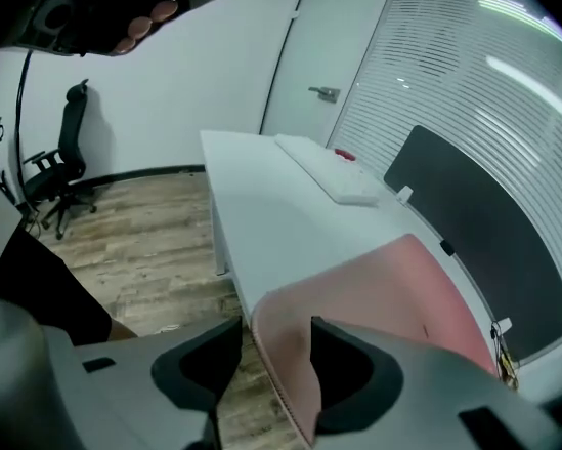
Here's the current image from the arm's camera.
what is distance of the mat at (400, 285) to the camera
Measure in cm.
Answer:
16.9 cm
distance camera the surface at (289, 263)
Measure in cm.
Answer:
14.9 cm
When you look at this photo, can you tell me which of the two, the surface at (314, 304) or the surface at (278, 216), is positioned farther away from the camera that took it?
Answer:
the surface at (278, 216)
Does the camera see the surface at (252, 207) at a greater distance than the surface at (263, 261)?
Answer:
yep
Which lies at the greater depth: the surface at (166, 325) or the surface at (169, 152)?
Answer:
the surface at (169, 152)
What's the spatial distance between the surface at (289, 263) and the mat at (400, 285)? Measure in cm.
Answer:
16.1 cm
how far apart the surface at (166, 325) and the surface at (252, 207)
Measure in cm.
Answer:
81.7 cm
